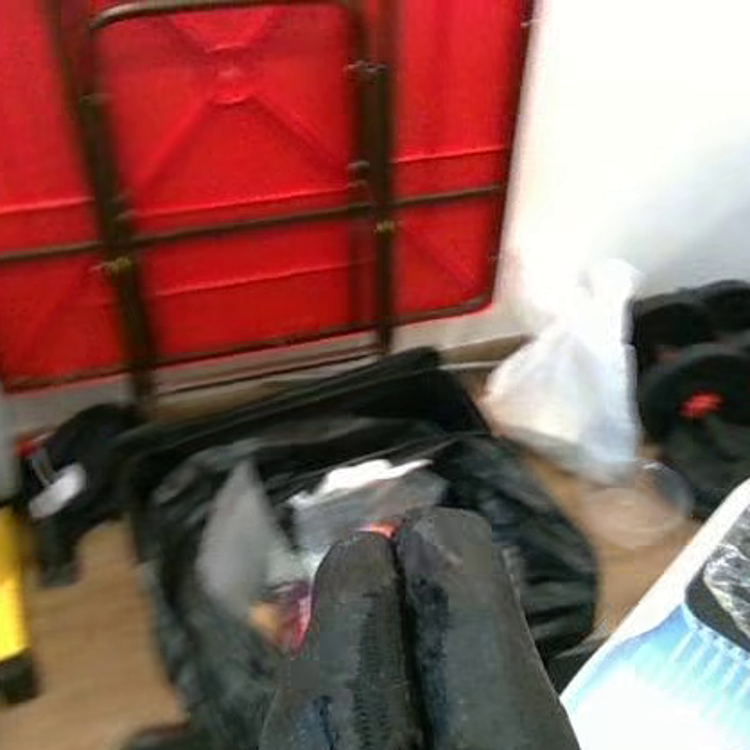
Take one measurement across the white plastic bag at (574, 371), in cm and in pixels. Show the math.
True span ≈ 34.6 cm
Edges: (550, 460), (606, 258)
Span in pixels = sqrt((606 - 550)^2 + (460 - 258)^2) = 210 px
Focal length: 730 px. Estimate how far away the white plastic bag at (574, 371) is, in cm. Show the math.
Distance from the camera = focal length * true span / span in pixels = 730 * 34.6 / 210 = 120.3 cm
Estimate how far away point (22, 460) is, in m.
1.18
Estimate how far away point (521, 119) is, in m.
1.07
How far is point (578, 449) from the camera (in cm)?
119.5
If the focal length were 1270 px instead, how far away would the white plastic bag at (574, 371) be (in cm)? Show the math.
Distance from the camera = focal length * true span / span in pixels = 1270 * 34.6 / 210 = 209.2 cm
